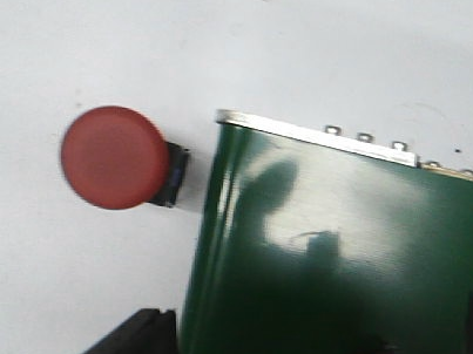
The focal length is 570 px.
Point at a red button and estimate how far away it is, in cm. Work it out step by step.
Position in the image: (114, 151)
Edge pixels: (61, 158), (168, 158)
Size in the image = 168 - 61 = 107 px
Actual size ~ 3.8 cm
Distance from the camera = focal length * actual size / size in the image = 570 * 3.8 / 107 = 20.2 cm
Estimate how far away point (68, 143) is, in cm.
21.3
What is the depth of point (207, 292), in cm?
22.3
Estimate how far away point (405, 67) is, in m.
0.299
